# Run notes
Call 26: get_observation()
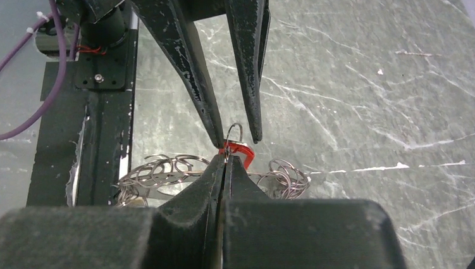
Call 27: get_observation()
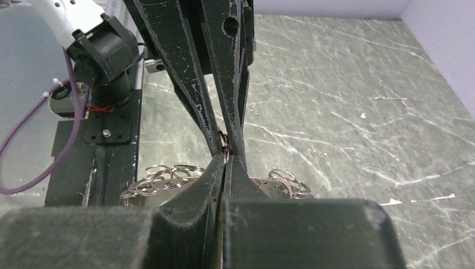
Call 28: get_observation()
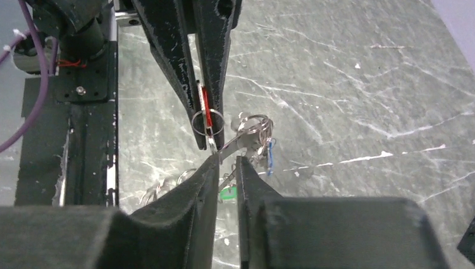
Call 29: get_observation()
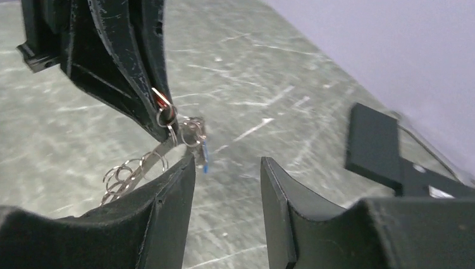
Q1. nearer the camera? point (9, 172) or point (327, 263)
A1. point (327, 263)

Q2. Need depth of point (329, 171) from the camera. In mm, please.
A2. 494 millimeters

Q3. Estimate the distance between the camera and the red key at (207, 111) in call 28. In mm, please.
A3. 147 millimeters

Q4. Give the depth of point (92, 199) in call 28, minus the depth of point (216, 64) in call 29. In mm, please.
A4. -219 millimeters

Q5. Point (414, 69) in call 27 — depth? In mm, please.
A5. 661 millimeters

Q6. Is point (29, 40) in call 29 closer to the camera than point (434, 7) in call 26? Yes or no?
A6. yes

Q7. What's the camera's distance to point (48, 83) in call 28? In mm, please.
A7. 407 millimeters

